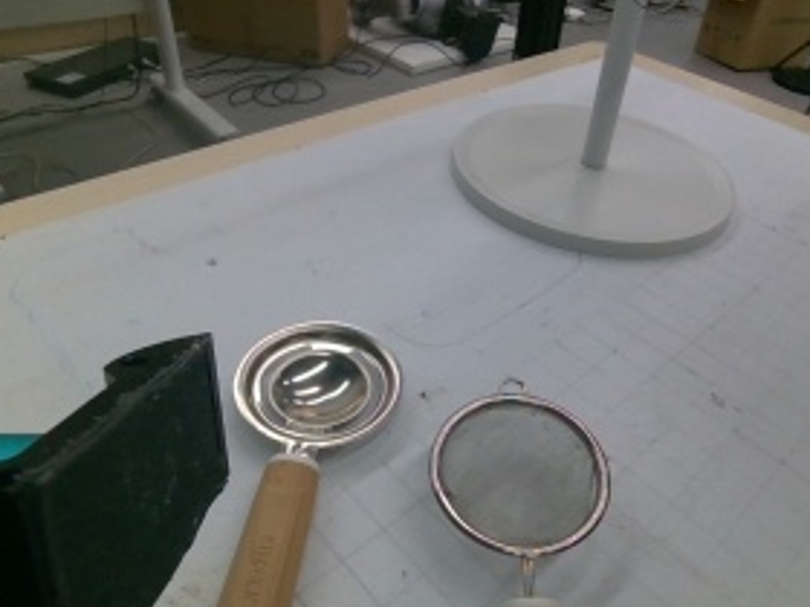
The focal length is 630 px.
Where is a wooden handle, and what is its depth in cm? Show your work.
Location: (261, 579)
Edges: (233, 559), (297, 579)
Size in the image = √((297 − 233)² + (579 − 559)²) = 67 px
Physical size ≈ 2.2 cm
Distance = focal length × physical size / size in the image = 630 × 2.2 / 67 = 20.7 cm
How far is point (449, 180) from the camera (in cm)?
45.1
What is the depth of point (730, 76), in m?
2.465
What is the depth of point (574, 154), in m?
0.472
